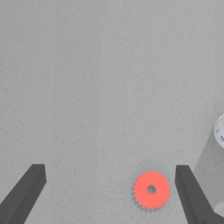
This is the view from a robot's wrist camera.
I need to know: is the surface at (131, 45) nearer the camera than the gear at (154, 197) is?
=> No.
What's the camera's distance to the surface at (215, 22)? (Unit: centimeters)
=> Approx. 44 centimeters.
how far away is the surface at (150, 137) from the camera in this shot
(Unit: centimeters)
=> Approx. 41 centimeters.
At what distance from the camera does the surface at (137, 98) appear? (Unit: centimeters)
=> Approx. 43 centimeters.
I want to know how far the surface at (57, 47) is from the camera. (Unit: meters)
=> Approx. 0.48 meters.
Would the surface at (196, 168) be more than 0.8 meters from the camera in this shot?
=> No.
